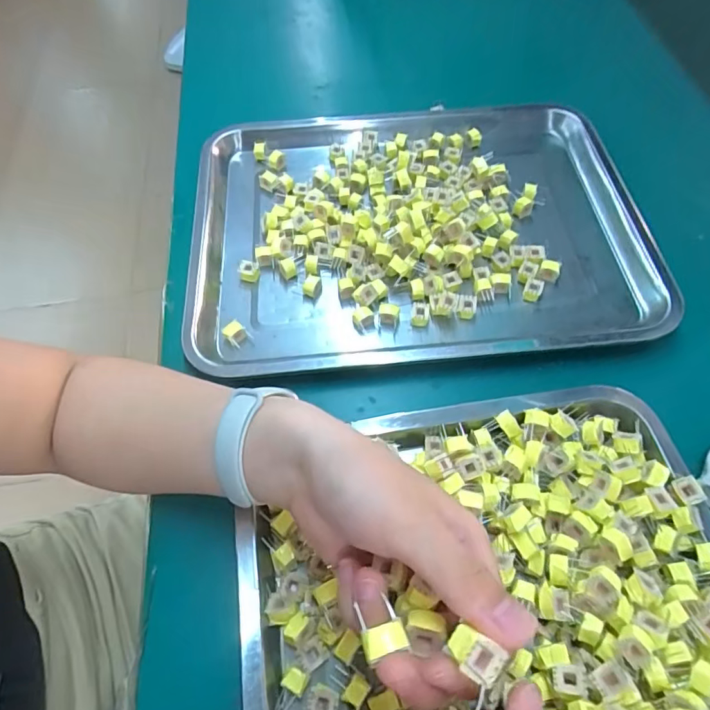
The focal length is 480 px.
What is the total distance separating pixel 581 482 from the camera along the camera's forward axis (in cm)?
31.3

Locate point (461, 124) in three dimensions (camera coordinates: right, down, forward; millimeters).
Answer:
(111, -241, 500)

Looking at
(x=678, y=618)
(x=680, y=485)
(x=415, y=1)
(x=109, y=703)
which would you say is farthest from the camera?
(x=415, y=1)

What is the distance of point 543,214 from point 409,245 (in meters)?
0.140

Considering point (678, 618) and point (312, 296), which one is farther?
point (312, 296)

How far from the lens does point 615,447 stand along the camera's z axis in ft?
1.054

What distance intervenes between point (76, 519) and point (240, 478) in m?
0.320

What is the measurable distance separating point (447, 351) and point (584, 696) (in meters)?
0.217

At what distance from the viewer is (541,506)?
0.301 metres

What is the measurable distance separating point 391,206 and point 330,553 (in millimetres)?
303

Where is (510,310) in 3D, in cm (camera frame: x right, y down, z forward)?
(13.0, -3.7, 40.0)

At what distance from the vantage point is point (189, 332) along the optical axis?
1.222ft

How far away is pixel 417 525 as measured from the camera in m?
0.188

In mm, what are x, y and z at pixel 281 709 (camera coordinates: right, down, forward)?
(-40, 193, 260)

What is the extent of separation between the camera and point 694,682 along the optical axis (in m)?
0.238

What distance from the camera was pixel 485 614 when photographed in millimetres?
168

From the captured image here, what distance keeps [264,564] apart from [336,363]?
5.68 inches

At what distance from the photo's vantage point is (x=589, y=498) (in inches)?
11.86

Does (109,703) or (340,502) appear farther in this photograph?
(109,703)

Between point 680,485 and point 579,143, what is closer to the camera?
point 680,485

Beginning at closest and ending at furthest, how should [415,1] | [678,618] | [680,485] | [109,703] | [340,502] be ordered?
[340,502], [678,618], [680,485], [109,703], [415,1]

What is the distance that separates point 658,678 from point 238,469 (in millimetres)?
240

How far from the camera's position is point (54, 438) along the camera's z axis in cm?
31.4
